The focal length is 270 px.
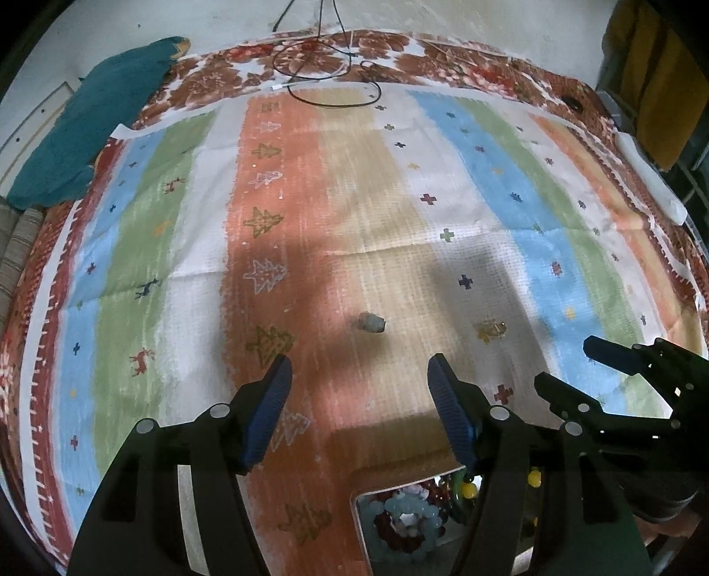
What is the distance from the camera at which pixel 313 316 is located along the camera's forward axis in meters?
0.231

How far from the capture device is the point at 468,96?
1.579ft

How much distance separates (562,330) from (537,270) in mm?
75

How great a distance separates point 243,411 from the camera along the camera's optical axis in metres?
0.077

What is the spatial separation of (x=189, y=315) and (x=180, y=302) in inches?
0.78

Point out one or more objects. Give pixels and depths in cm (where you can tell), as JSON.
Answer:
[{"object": "metal tray", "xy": [360, 527]}, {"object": "striped cloth", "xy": [488, 177], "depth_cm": 33.4}, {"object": "teal cushion", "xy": [89, 120]}, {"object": "floral bedspread", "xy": [213, 75]}, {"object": "black cable", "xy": [328, 75]}]

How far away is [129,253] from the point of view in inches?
9.60

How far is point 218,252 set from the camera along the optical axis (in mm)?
249

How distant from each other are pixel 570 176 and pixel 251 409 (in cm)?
61.2

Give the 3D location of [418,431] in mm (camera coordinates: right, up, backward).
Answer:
(47, -111, -194)

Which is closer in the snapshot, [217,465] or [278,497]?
[217,465]

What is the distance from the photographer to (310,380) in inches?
8.04

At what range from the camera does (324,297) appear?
0.786 ft

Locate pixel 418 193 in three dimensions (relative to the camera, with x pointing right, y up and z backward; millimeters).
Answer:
(71, 118, -306)

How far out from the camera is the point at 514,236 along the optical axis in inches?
11.26

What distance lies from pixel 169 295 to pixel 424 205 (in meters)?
0.294

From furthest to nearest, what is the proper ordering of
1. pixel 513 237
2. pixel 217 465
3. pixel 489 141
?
pixel 489 141, pixel 513 237, pixel 217 465

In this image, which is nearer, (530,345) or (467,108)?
(530,345)
